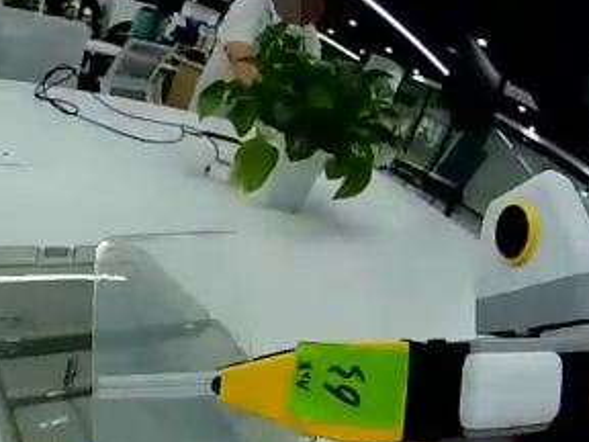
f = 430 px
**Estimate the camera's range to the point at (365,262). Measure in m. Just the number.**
0.721

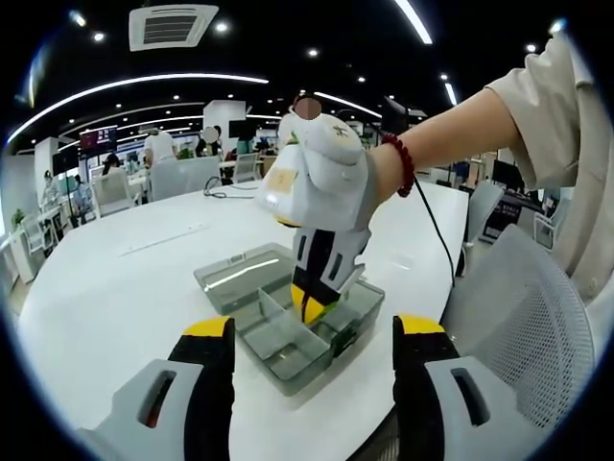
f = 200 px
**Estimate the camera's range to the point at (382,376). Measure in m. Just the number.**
0.161

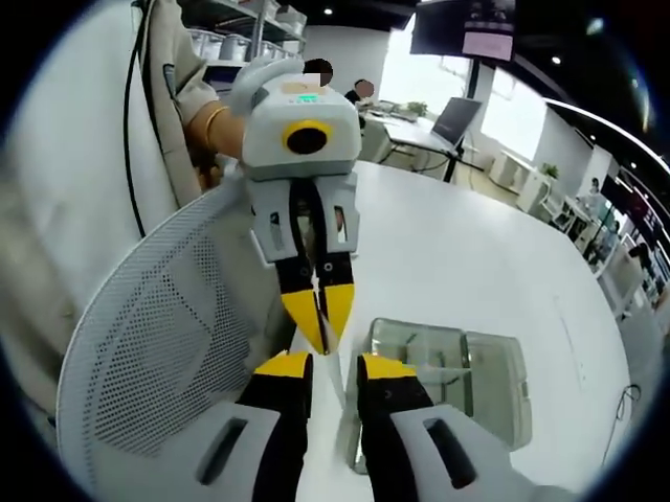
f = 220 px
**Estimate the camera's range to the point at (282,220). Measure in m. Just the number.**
0.142

